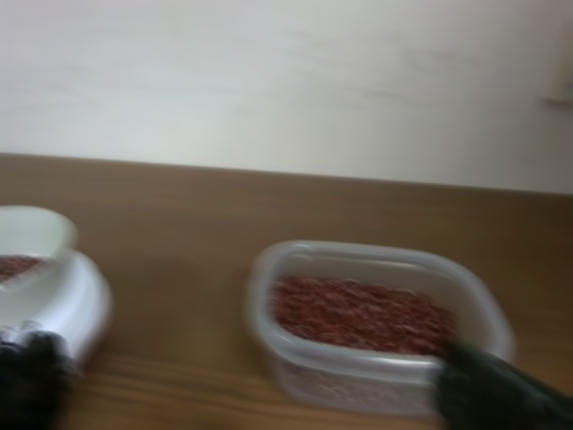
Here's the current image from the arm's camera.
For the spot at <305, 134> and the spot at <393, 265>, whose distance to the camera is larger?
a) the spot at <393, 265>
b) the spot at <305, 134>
b
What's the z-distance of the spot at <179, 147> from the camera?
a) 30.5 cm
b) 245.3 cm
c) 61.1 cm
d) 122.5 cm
c
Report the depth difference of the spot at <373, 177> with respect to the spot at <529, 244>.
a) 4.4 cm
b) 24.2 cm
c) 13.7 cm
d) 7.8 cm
c
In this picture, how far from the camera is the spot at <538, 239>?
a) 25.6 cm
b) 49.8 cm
b
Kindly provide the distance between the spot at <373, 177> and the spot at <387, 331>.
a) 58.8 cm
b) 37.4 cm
b
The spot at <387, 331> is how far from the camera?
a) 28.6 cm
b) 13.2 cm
a
